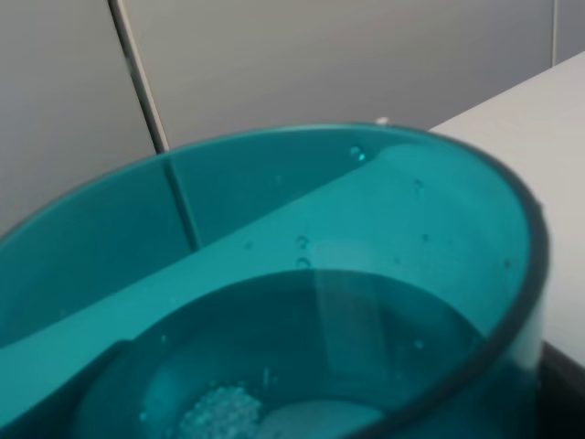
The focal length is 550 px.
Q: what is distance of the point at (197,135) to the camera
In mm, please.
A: The camera sees the point at (197,135) at a depth of 404 mm.
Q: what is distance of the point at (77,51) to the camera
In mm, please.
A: The camera sees the point at (77,51) at a depth of 344 mm.
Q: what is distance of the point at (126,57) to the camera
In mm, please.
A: The camera sees the point at (126,57) at a depth of 358 mm.
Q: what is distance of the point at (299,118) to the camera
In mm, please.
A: The camera sees the point at (299,118) at a depth of 436 mm.
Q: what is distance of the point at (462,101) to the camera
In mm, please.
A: The camera sees the point at (462,101) at a depth of 503 mm.
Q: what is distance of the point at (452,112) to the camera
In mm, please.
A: The camera sees the point at (452,112) at a depth of 503 mm.
